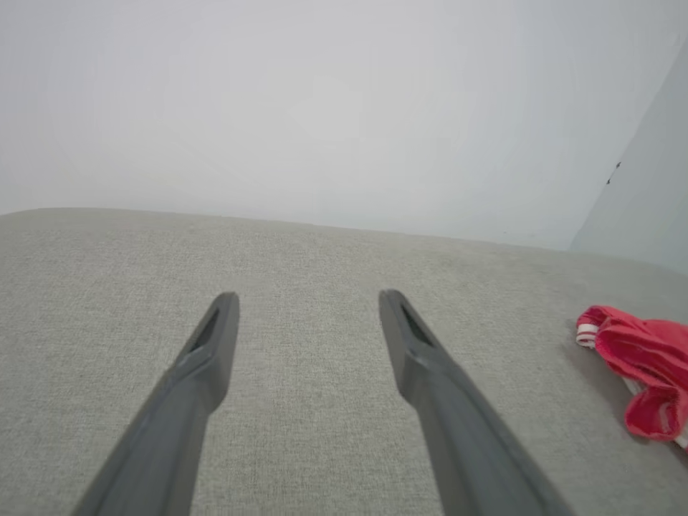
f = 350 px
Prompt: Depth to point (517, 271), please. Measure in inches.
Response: Approx. 17.8 in

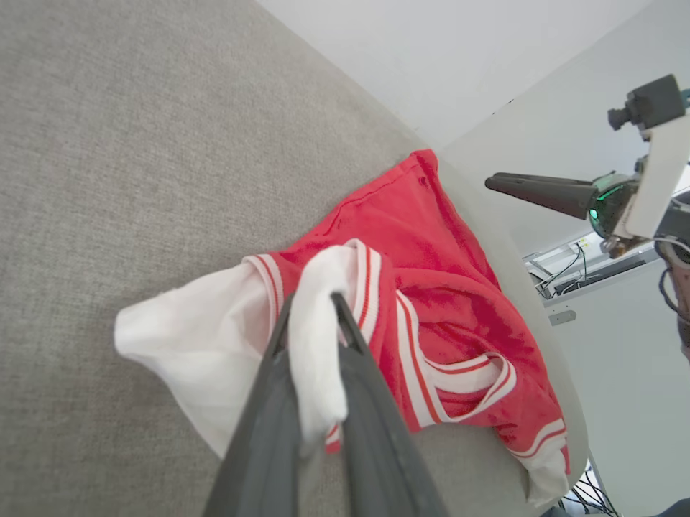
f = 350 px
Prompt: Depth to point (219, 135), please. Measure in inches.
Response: Approx. 7.3 in

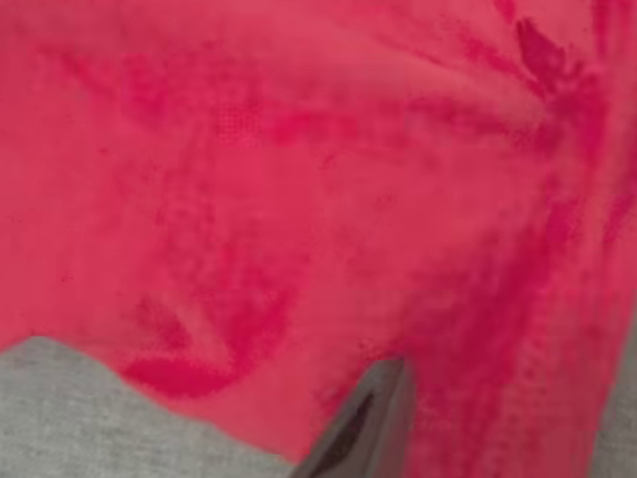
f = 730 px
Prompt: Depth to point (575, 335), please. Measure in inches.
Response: Approx. 4.3 in

